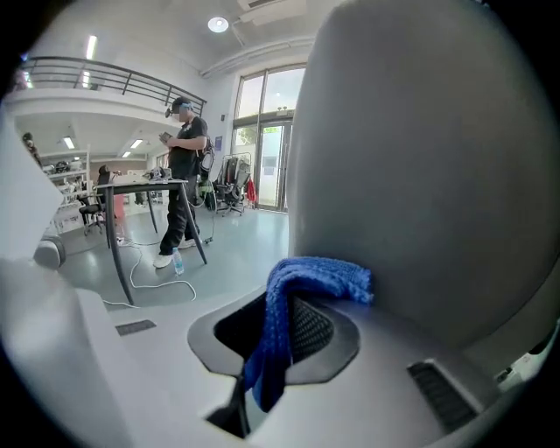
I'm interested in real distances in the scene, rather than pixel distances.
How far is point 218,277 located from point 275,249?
29.07 inches

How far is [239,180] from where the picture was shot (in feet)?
8.958

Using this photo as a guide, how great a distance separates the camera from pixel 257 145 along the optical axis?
3.377 m

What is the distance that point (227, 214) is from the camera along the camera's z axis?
2.920 metres

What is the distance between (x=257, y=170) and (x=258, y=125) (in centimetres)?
129.1

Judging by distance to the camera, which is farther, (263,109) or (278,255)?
(263,109)

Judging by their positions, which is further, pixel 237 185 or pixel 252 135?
pixel 252 135

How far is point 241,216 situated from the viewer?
2.888 metres

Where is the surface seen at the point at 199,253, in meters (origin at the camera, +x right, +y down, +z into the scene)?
(-0.861, 0.337, 1.259)

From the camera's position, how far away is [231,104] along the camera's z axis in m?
3.132

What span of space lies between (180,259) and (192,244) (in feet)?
1.651

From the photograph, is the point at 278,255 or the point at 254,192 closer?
the point at 278,255

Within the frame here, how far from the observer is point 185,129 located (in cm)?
93.8

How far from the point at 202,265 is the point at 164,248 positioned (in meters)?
0.416

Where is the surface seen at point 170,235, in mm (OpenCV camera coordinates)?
(-1044, 135, 1042)

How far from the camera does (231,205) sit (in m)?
3.054

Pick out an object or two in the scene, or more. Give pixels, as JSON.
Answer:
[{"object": "cloth", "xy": [278, 304]}]

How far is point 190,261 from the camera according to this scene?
1100 mm
